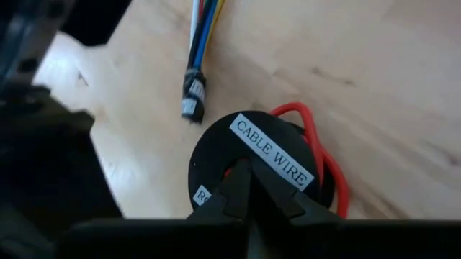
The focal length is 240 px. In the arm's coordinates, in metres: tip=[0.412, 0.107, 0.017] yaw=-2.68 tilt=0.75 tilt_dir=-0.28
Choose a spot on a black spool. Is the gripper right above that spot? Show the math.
Black spool: pixel (216, 150)
Going straight down, the gripper lands at: (272, 166)
Error right in the picture ≈ -0.009 m
Error up in the picture ≈ 0.008 m
Picture right, in the arm's axes = (cos(yaw), sin(yaw)) = (cos(-2.68), sin(-2.68)) = (-0.895, -0.445)
Picture up, in the arm's axes = (-sin(yaw), cos(yaw)) = (0.445, -0.895)
Move = error right * picture right + error up * picture up = -0.009 * (-0.895, -0.445) + 0.008 * (0.445, -0.895) = (0.012, -0.003) m
Goal = tip + move = (0.412, 0.107) + (0.012, -0.003) = (0.424, 0.104) m
Distance to move = sqrt(0.012^2 + (-0.003)^2) = 0.012 m
Lined up (within 0.02 m)? 0.012 < 0.02, so yes
